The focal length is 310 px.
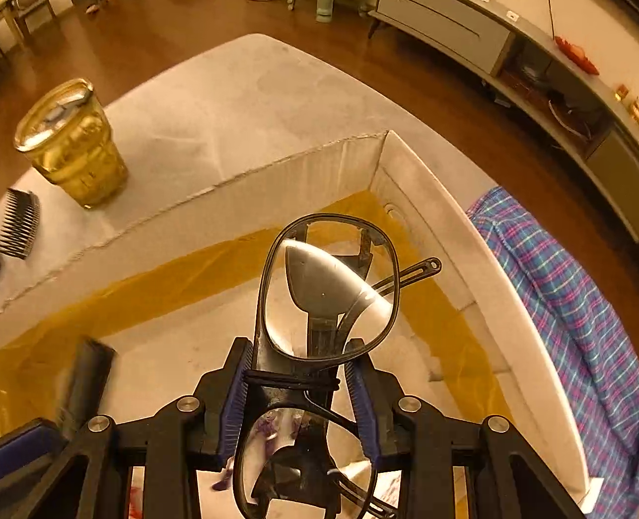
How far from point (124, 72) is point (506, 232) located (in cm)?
167.8

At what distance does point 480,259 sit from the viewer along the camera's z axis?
4.61 inches

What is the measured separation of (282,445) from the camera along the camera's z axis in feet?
0.29

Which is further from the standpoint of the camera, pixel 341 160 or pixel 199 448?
pixel 341 160

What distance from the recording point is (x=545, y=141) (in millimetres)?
1045

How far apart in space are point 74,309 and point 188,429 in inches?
4.24

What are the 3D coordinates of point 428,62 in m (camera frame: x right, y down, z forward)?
(0.540, -0.944, 1.185)

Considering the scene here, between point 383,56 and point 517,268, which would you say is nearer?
point 517,268

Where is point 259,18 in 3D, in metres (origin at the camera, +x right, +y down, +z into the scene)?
(-0.302, -1.360, 1.297)

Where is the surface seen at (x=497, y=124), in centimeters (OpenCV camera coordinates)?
(76.2, -57.2, 104.7)

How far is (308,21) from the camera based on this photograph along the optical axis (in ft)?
4.23

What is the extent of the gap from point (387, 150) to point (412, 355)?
145 mm

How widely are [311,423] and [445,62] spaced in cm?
165.9

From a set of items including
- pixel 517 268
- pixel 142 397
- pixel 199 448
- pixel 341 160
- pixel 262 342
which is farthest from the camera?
pixel 517 268

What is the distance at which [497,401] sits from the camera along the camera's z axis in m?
0.14

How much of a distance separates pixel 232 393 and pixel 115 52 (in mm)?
2035

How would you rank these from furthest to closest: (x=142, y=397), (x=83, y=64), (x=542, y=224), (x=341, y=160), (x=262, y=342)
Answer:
(x=83, y=64) > (x=542, y=224) > (x=142, y=397) > (x=341, y=160) > (x=262, y=342)

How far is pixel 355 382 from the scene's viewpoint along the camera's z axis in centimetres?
9.3

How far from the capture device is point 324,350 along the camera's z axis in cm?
9.8

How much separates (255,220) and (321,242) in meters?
0.05

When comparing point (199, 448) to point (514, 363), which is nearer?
point (199, 448)

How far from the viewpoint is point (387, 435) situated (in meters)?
0.07

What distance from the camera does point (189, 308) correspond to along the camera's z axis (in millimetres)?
209
